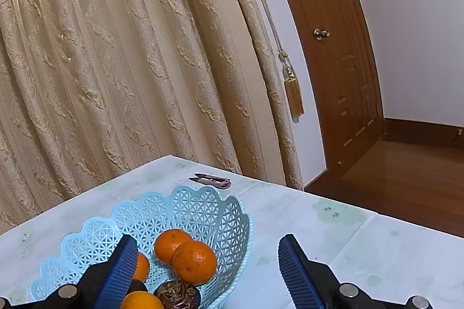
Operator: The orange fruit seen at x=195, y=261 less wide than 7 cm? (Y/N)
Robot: Y
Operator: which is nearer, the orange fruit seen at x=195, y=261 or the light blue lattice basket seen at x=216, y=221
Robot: the orange fruit
